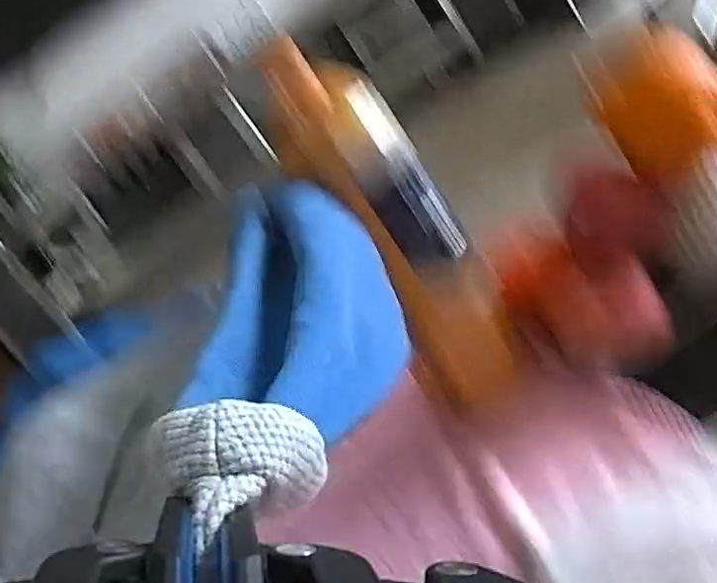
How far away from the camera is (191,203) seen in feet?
7.584

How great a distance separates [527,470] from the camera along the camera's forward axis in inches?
18.71

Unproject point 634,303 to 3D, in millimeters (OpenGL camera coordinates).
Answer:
(189, -6, -478)

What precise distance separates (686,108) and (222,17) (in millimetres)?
2053

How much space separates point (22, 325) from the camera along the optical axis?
2.278 metres

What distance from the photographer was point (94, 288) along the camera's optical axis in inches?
92.15

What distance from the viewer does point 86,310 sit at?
2.418 meters

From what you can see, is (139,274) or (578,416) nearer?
(578,416)

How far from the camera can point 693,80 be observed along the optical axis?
0.452m

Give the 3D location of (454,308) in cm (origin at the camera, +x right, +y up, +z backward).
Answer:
(6.8, -1.1, -51.2)

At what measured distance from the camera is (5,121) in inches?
86.06

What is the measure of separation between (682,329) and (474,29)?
79.52 inches

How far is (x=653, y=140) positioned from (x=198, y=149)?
1.905 meters

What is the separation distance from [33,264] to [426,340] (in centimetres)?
208.8

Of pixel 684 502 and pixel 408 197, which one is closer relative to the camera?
pixel 684 502

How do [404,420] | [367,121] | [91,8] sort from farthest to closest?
[91,8] > [404,420] > [367,121]

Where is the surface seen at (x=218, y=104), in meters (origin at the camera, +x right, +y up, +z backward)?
(-0.415, 0.580, -2.189)

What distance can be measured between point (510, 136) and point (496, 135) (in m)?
0.063

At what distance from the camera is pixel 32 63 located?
214.4cm

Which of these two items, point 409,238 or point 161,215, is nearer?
point 409,238

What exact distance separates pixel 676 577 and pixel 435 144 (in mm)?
1883

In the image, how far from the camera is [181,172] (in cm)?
230.5

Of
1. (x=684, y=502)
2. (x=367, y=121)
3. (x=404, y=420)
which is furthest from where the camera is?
(x=404, y=420)
